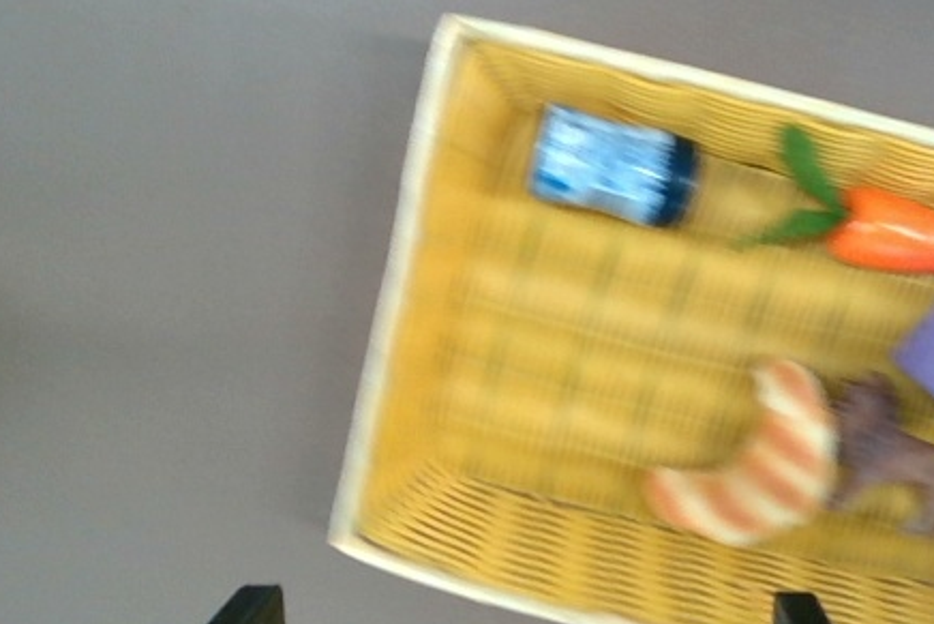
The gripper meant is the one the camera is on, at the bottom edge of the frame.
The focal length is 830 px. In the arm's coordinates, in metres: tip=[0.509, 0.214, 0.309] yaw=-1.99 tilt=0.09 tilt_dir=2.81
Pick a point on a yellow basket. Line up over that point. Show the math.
Yellow basket: at (560, 348)
Going straight down, the gripper lands at: (562, 301)
Gap right in the image ≈ -0.003 m
Gap up in the image ≈ -0.028 m
Image right, in the arm's axes = (cos(yaw), sin(yaw)) = (cos(-1.99), sin(-1.99)) = (-0.407, -0.913)
Image up, in the arm's axes = (-sin(yaw), cos(yaw)) = (0.913, -0.407)
Move = gap right * image right + gap up * image up = -0.003 * (-0.407, -0.913) + (-0.028) * (0.913, -0.407) = (-0.024, 0.014) m
New position = tip + move = (0.509, 0.214) + (-0.024, 0.014) = (0.485, 0.228) m
Distance to move = sqrt((-0.024)^2 + 0.014^2) = 0.028 m
Lined up already (within 0.02 m)? 0.028 >= 0.02, so no
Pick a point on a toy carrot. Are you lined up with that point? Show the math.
Toy carrot: at (883, 230)
Going straight down, the gripper lands at: (562, 301)
Gap right in the image ≈ 0.164 m
Gap up in the image ≈ 0.041 m
Image right, in the arm's axes = (cos(yaw), sin(yaw)) = (cos(-1.99), sin(-1.99)) = (-0.407, -0.913)
Image up, in the arm's axes = (-sin(yaw), cos(yaw)) = (0.913, -0.407)
Move = gap right * image right + gap up * image up = 0.164 * (-0.407, -0.913) + 0.041 * (0.913, -0.407) = (-0.029, -0.166) m
New position = tip + move = (0.509, 0.214) + (-0.029, -0.166) = (0.480, 0.048) m
Distance to move = sqrt((-0.029)^2 + (-0.166)^2) = 0.169 m
Lined up (within 0.02 m)? 0.169 >= 0.02, so no
